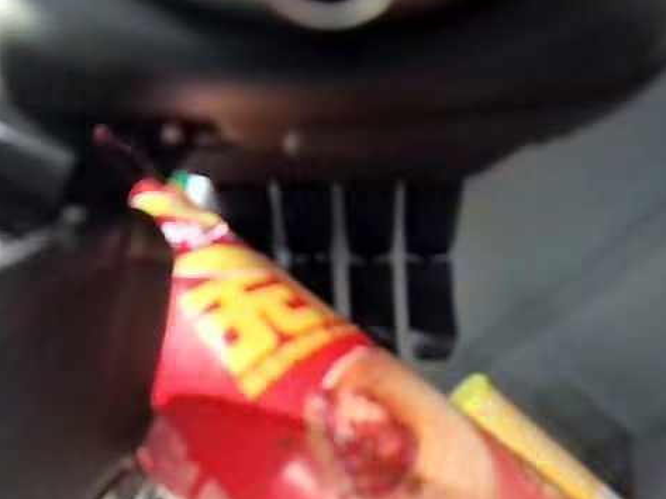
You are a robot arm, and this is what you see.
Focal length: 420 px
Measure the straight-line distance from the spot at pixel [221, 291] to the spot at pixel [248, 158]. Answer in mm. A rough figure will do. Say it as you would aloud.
twenty-eight millimetres
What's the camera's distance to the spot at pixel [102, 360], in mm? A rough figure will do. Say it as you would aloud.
sixty-three millimetres
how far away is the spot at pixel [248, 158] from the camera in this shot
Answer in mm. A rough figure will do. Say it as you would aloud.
seventy-five millimetres
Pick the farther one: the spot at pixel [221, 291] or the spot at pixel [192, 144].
the spot at pixel [221, 291]
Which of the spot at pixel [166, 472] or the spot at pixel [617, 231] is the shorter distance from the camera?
the spot at pixel [166, 472]
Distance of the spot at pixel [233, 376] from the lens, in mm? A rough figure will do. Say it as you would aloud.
seventy-five millimetres
